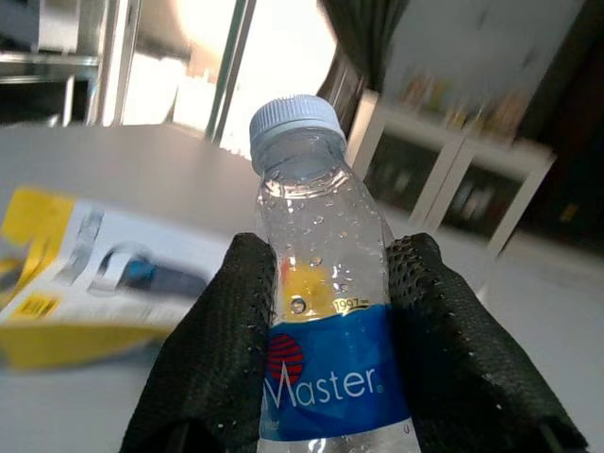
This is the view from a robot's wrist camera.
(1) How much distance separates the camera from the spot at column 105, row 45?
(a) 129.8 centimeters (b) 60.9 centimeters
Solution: (a)
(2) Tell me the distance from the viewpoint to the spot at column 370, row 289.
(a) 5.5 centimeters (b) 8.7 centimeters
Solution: (b)
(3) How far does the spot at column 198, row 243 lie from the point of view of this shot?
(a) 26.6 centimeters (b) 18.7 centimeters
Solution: (a)
